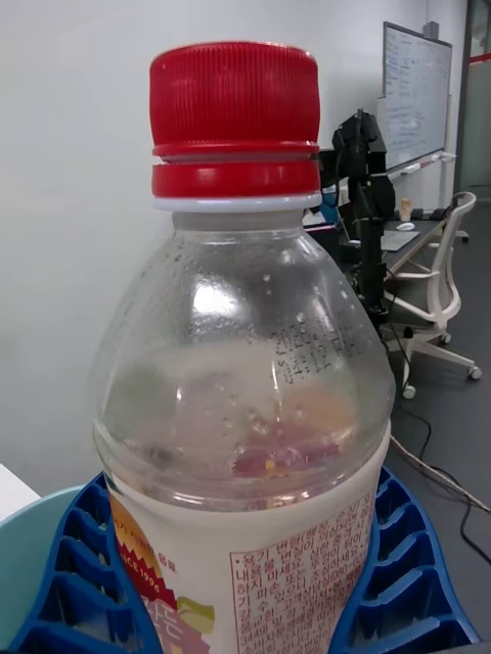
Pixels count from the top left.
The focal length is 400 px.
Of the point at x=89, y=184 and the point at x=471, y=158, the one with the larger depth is the point at x=471, y=158.
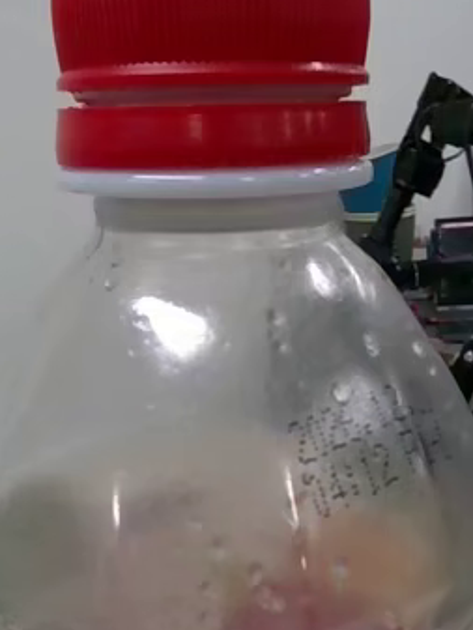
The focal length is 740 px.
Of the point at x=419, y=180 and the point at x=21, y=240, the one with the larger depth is the point at x=21, y=240.
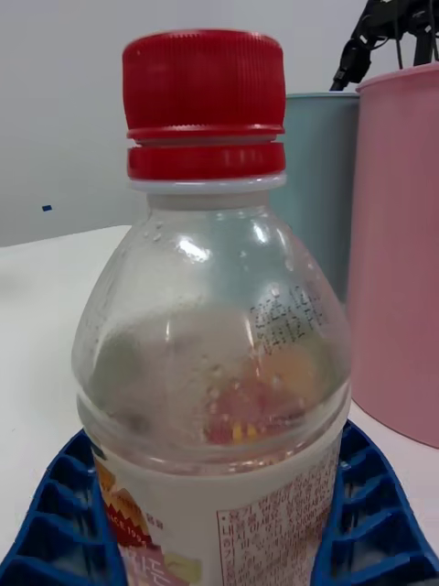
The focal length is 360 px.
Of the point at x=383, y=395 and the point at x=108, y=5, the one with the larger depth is the point at x=108, y=5.
